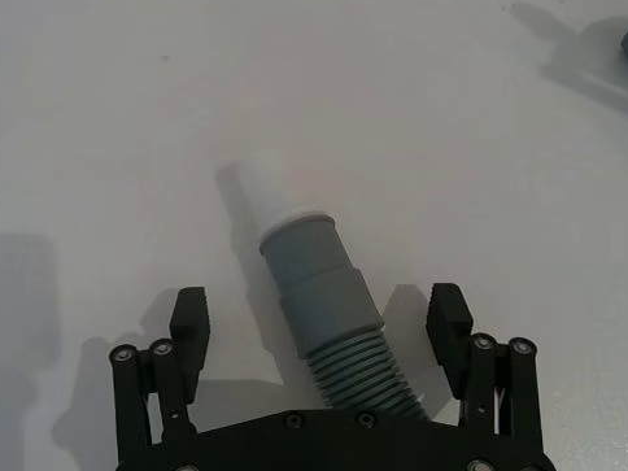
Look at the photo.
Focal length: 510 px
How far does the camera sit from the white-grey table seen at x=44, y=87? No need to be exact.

Roughly 7 inches.

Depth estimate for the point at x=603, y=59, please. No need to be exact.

Roughly 8 inches.

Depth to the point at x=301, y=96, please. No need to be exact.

Roughly 8 inches.

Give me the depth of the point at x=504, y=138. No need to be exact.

Roughly 8 inches.

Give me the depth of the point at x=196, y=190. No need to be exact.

Roughly 7 inches.

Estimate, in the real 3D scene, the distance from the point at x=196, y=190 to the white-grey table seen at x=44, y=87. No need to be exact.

Roughly 3 inches.

